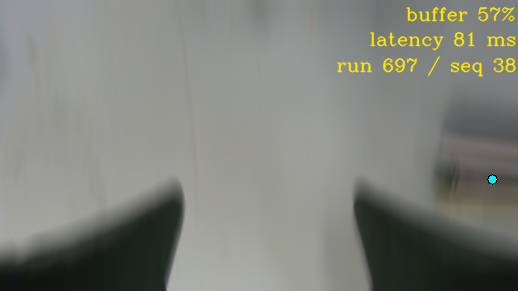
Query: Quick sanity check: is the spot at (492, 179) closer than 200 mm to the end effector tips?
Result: yes
